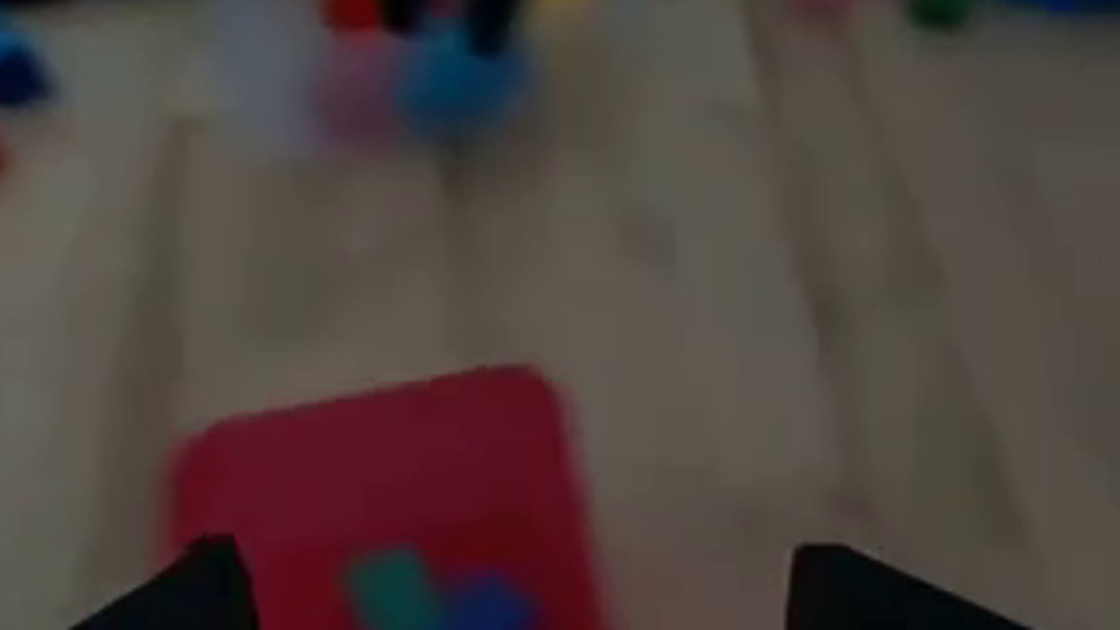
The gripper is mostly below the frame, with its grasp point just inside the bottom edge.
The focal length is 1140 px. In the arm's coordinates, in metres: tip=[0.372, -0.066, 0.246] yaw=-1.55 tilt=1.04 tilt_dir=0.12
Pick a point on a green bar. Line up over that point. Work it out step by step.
Green bar: pixel (393, 600)
Going straight down, the gripper lands: below the picture
Error right in the picture ≈ -0.063 m
Error up in the picture ≈ 0.130 m
Picture right, in the arm's axes = (cos(yaw), sin(yaw)) = (cos(-1.55), sin(-1.55)) = (0.021, -1.000)
Picture up, in the arm's axes = (-sin(yaw), cos(yaw)) = (1.000, 0.021)
Move = error right · picture right + error up · picture up = -0.063 · (0.021, -1.000) + 0.130 · (1.000, 0.021) = (0.129, 0.066) m
Target = tip + move = (0.372, -0.066) + (0.129, 0.066) = (0.501, 0.000) m
Distance to move = √(0.129² + 0.066²) = 0.145 m
Lined up already (within 0.02 m)? 0.145 ≥ 0.02, so no
